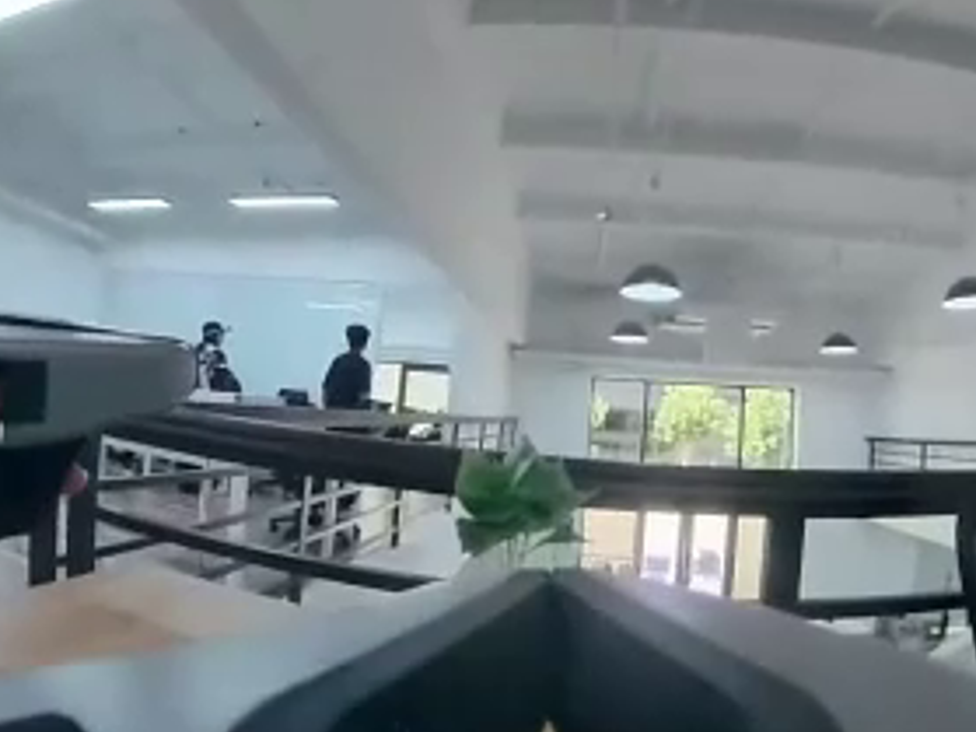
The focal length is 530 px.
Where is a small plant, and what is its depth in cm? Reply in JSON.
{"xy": [515, 499], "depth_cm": 53.2}
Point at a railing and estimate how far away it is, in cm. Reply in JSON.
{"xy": [313, 457], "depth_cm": 89.2}
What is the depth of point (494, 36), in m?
3.613
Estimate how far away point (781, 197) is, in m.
5.437
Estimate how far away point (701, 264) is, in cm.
638.0
